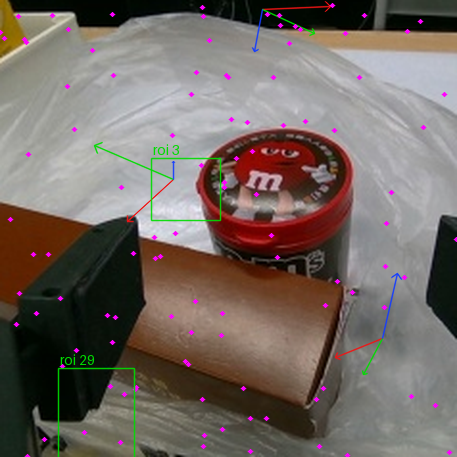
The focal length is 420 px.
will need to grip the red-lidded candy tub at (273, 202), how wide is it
2.5 inches
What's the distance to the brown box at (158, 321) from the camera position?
6.0 inches
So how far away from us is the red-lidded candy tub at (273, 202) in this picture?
6.2 inches
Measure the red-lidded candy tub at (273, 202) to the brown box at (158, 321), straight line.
2.4 inches
